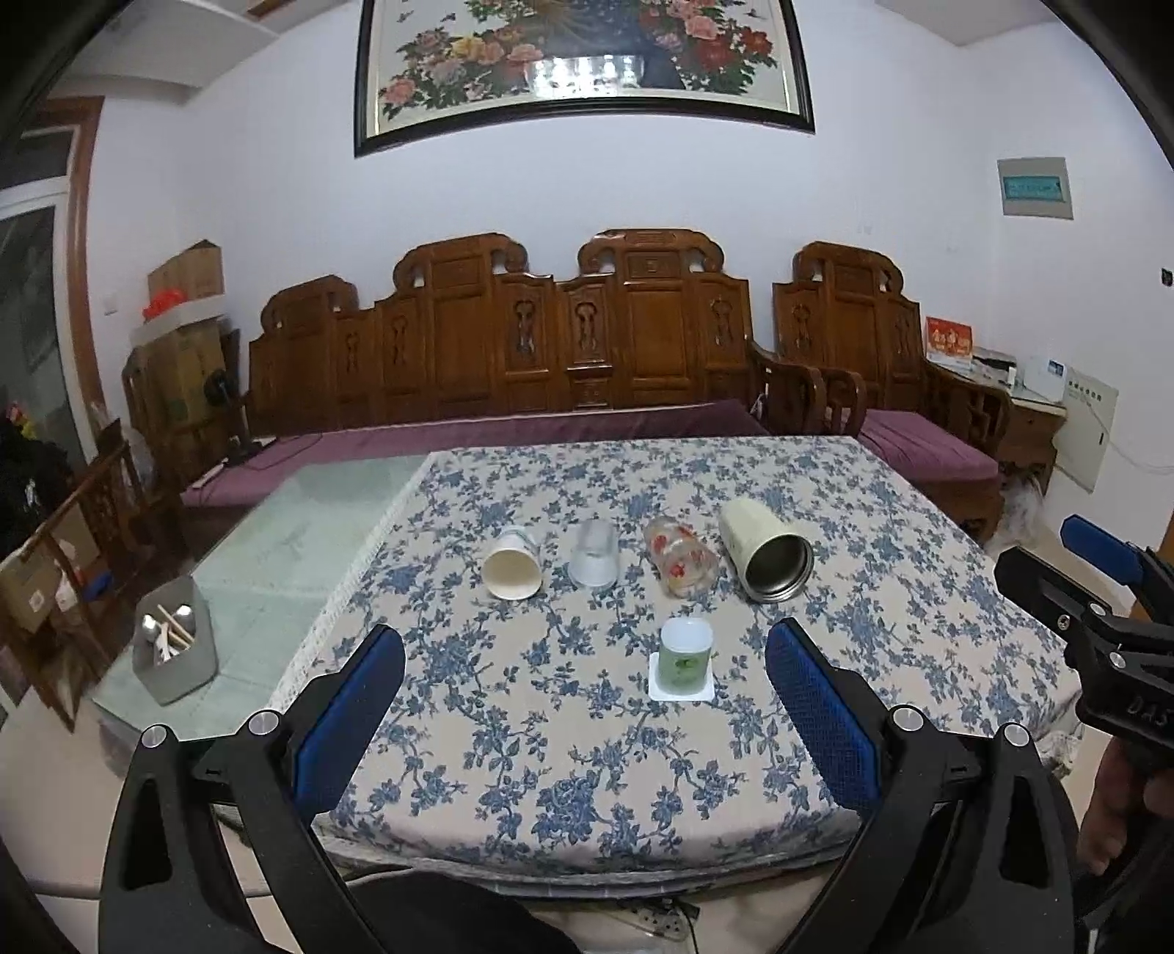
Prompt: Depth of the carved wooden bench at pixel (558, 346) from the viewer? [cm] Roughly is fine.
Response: 153

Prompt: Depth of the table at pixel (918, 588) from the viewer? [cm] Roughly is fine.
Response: 48

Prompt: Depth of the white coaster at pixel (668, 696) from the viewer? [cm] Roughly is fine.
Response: 39

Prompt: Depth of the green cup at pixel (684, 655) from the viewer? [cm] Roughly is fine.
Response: 37

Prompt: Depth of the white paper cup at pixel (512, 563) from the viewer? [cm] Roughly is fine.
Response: 52

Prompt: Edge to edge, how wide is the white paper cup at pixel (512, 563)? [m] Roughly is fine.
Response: 0.07

